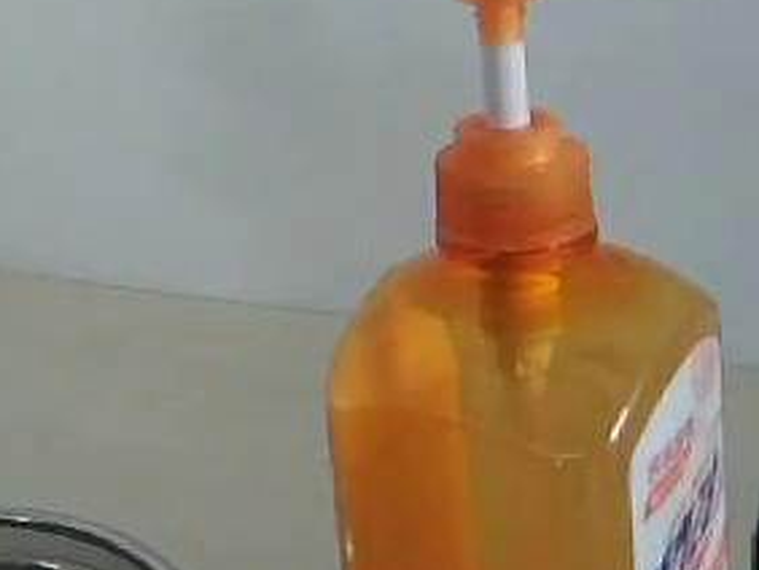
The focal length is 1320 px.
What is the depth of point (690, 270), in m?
0.67
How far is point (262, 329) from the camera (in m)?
0.79
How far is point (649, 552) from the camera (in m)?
0.28
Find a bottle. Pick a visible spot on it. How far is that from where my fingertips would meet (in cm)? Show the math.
Where the fingertips would meet: at (236, 467), depth ~ 12.0 cm
Bottle: at (518, 525), depth ~ 28.4 cm
Ahead = object depth - fingertip depth = 28.4 - 12.0 = 16.4 cm
Right of the fingertips ~ 5.9 cm
Down from the fingertips ~ 5.6 cm
Distance = sqrt(ahead**2 + right**2 + down**2) = sqrt(16.4**2 + 5.9**2 + 5.6**2) = 18.3 cm
